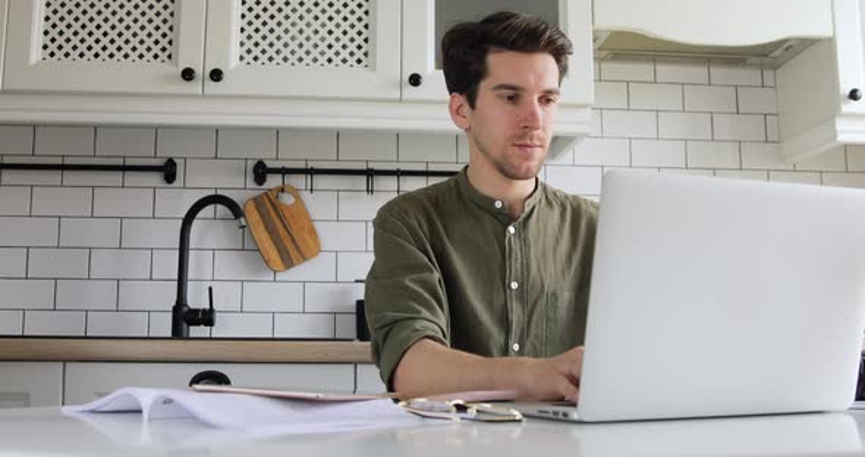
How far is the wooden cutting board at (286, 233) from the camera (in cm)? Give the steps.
Edge pixels: (264, 190), (299, 265)
Physical size ~ 24.5 cm
Apparent size = sqrt((299 - 264)**2 + (265 - 190)**2) = 83 px
Focal length ~ 930 px
Distance from the camera = focal length * physical size / apparent size = 930 * 24.5 / 83 = 274.5 cm
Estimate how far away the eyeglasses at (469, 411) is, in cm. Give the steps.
Edge pixels: (400, 406), (521, 414)
Physical size ~ 10.1 cm
Apparent size = sqrt((521 - 400)**2 + (414 - 406)**2) = 121 px
Distance from the camera = focal length * physical size / apparent size = 930 * 10.1 / 121 = 77.6 cm
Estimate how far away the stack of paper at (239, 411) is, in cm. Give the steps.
Edge pixels: (78, 405), (416, 423)
Physical size ~ 24.7 cm
Apparent size = sqrt((416 - 78)**2 + (423 - 405)**2) = 338 px
Distance from the camera = focal length * physical size / apparent size = 930 * 24.7 / 338 = 68.0 cm
